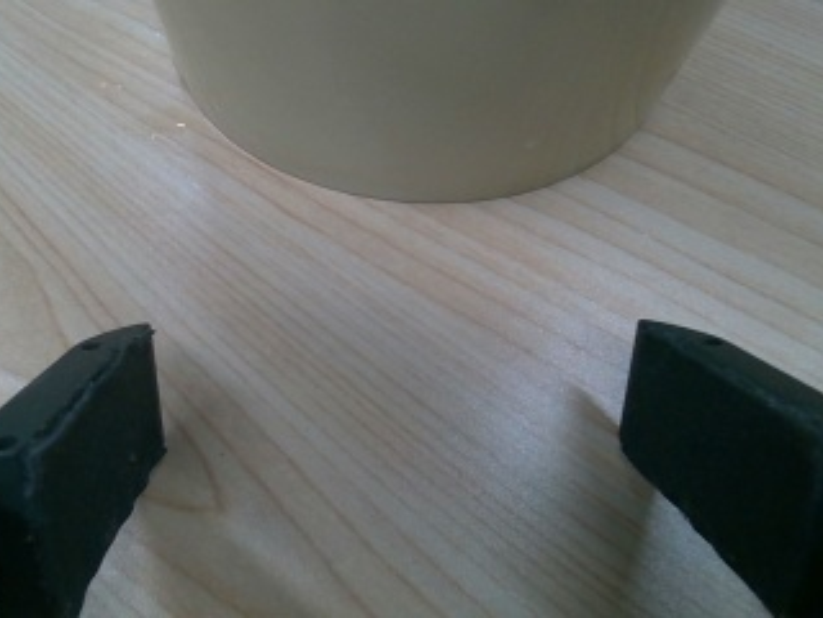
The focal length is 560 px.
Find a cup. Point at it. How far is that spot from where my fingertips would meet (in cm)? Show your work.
Where the fingertips would meet: at (384, 351), depth: about 11.2 cm
Cup: at (405, 99), depth: about 10.0 cm
Forward = object depth - fingertip depth = 10.0 - 11.2 = -1.2 cm
Right of the fingertips: about 0.3 cm
Down from the fingertips: about -4.6 cm
Total distance = sqrt(forward^2 + right^2 + down^2) = sqrt((-1.2)^2 + 0.3^2 + (-4.6)^2) = 4.8 cm
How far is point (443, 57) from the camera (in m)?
0.092
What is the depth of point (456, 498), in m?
0.096
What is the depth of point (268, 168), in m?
0.131
